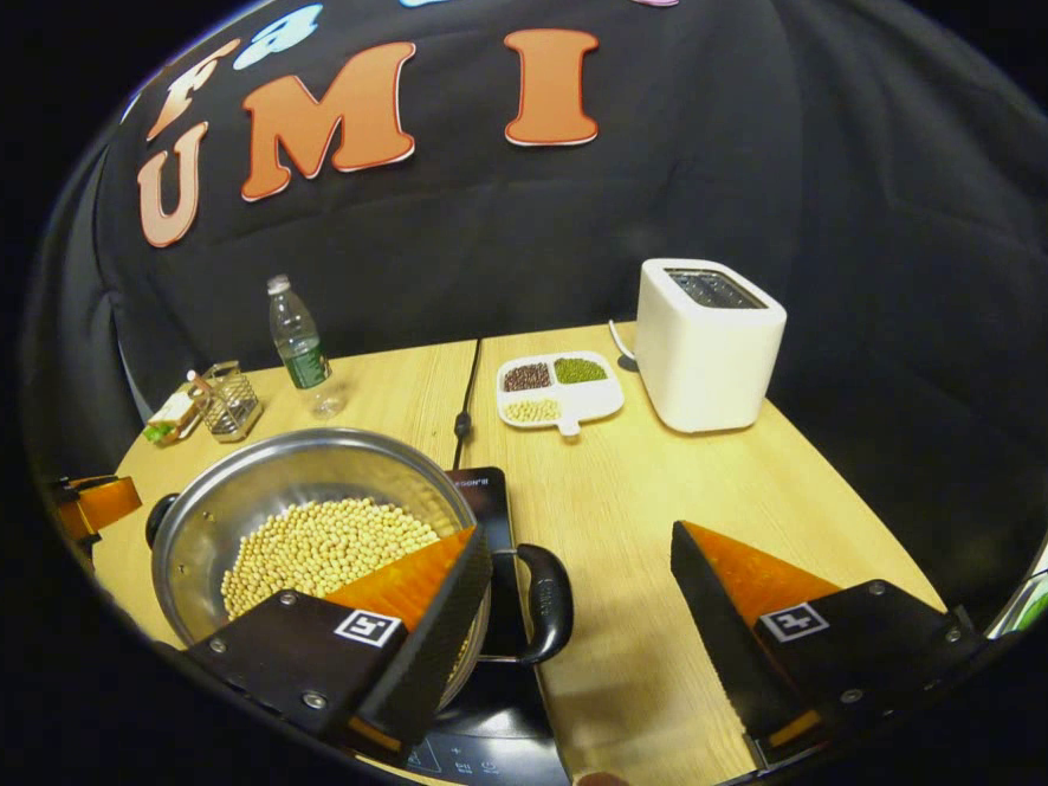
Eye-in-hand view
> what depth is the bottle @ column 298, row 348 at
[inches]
15.8in.
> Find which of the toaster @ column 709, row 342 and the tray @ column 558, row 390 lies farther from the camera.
The tray.
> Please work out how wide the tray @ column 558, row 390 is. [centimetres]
15.6cm.
